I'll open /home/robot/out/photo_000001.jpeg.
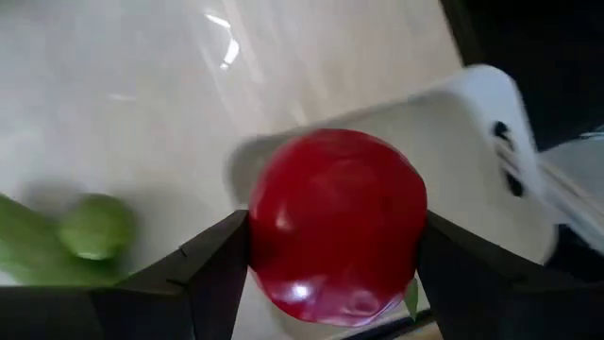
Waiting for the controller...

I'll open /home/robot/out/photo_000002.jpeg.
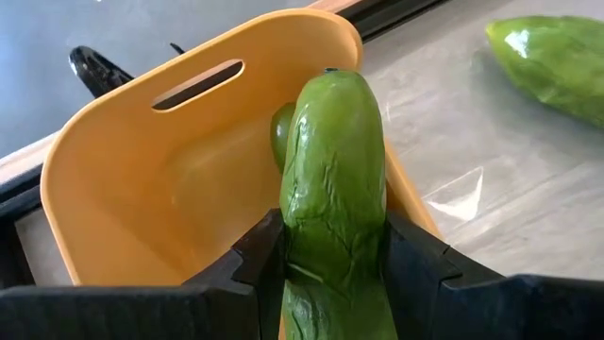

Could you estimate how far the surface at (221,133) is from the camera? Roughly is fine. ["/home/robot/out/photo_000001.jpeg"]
The camera's distance to the surface at (221,133) comes out to 26 centimeters.
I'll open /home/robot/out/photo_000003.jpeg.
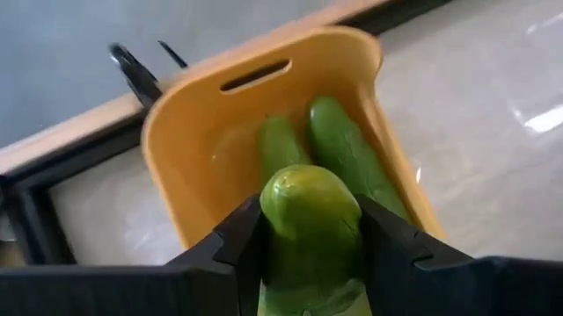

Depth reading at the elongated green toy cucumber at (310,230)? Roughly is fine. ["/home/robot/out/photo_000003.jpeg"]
The elongated green toy cucumber at (310,230) sits 8 centimeters from the camera.
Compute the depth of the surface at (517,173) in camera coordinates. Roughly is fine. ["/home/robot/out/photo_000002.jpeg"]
Seen from the camera, the surface at (517,173) lies at a depth of 19 centimeters.
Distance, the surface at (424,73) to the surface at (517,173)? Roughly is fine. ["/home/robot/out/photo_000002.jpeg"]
A string stretched from the surface at (424,73) to the surface at (517,173) would measure 8 centimeters.
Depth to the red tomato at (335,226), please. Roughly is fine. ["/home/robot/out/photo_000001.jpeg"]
The estimated depth of the red tomato at (335,226) from the camera is 9 centimeters.
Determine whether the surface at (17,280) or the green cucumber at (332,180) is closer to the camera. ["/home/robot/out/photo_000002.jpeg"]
Comparing the surface at (17,280) and the green cucumber at (332,180), the smaller distance from the camera belongs to the green cucumber at (332,180).
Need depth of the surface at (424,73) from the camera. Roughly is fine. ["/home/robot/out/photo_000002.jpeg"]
The surface at (424,73) is at a depth of 20 centimeters.
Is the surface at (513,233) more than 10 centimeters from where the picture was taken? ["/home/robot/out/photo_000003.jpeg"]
Yep.
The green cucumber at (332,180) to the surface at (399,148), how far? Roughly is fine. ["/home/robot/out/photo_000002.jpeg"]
The 3D distance between the green cucumber at (332,180) and the surface at (399,148) comes to 12 centimeters.
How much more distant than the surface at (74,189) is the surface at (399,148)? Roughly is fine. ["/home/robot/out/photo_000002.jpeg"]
Seen from the camera, the surface at (399,148) lies further off than the surface at (74,189) by about 6 centimeters.
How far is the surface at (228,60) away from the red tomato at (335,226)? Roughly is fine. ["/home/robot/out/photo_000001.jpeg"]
The vector from the surface at (228,60) to the red tomato at (335,226) has a length of 22 centimeters.
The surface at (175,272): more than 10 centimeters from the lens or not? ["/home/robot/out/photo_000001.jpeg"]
Nope.
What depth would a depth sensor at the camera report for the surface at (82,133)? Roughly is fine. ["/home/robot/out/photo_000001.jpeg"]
The camera's distance to the surface at (82,133) comes out to 25 centimeters.
